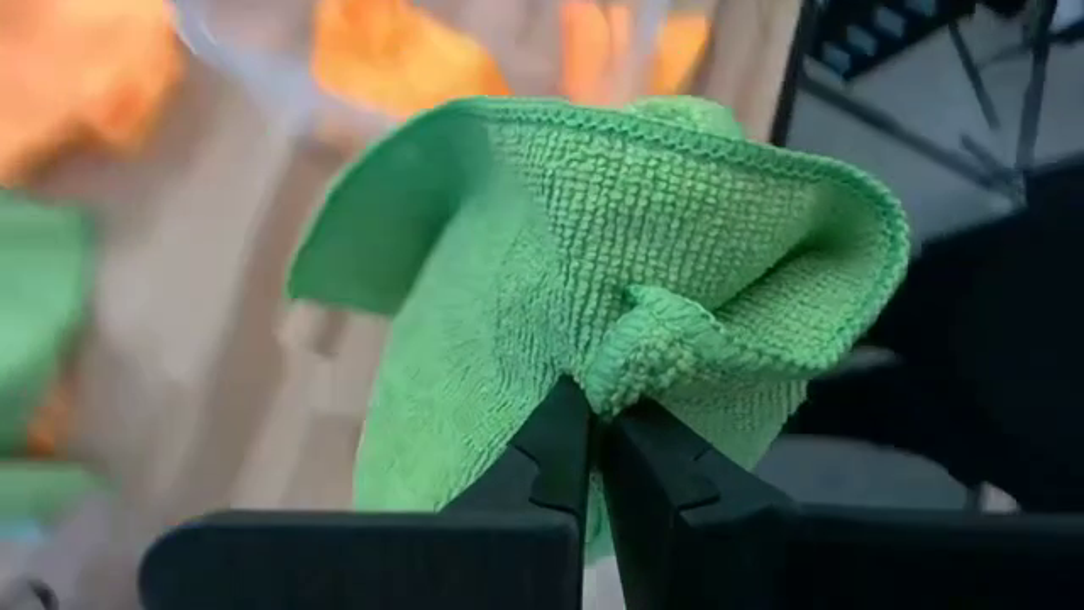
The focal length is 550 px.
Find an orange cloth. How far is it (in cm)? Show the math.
Location: (397, 61)
Endpoints: (312, 59), (492, 59)
Size in the image = 492 - 312 = 180 px
Physical size ≈ 14.1 cm
Distance from the camera = focal length · physical size / size in the image = 550 · 14.1 / 180 = 43.1 cm
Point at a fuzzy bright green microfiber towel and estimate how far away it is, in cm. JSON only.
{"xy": [630, 251], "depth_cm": 10.6}
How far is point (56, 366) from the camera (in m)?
0.352
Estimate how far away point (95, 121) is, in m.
0.368
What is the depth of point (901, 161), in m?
1.774
